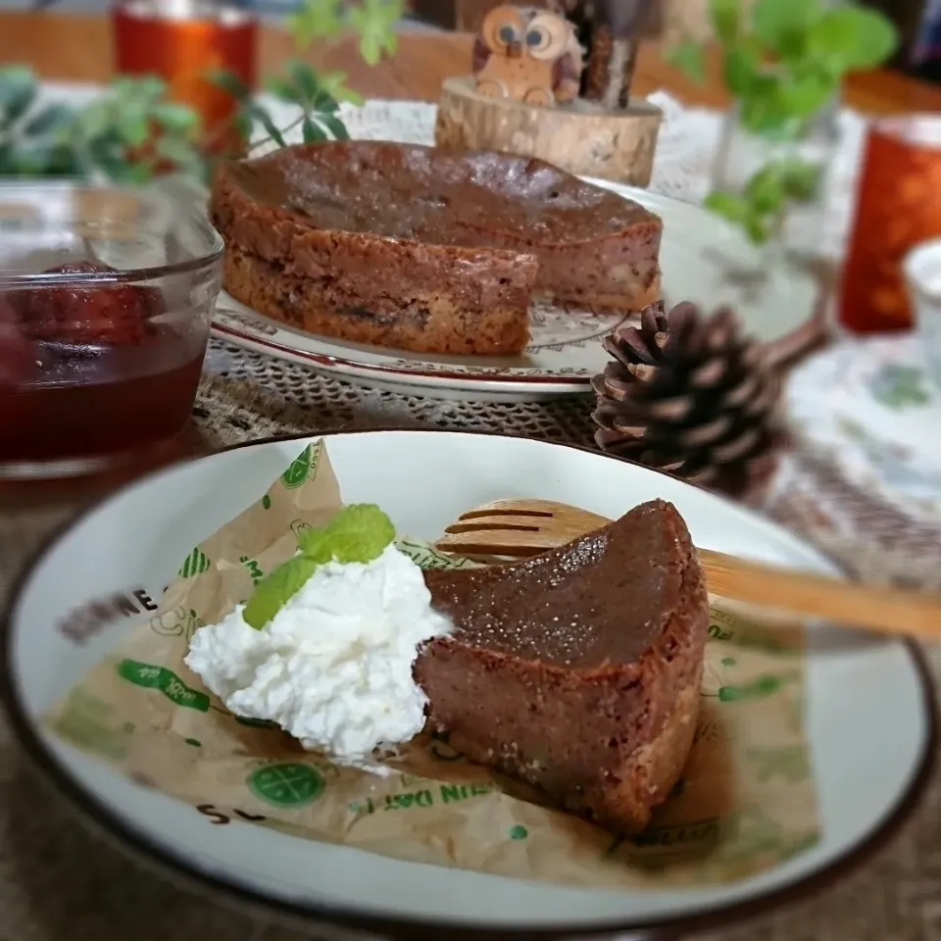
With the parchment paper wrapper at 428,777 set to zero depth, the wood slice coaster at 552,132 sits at 9.6 inches.
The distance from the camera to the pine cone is 15.3 inches.
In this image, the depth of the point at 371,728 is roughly 13.9 inches.
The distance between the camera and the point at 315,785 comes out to 13.5 inches.
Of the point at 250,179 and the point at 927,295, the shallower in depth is the point at 927,295.
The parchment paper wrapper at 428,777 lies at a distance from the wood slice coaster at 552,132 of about 12.5 inches.
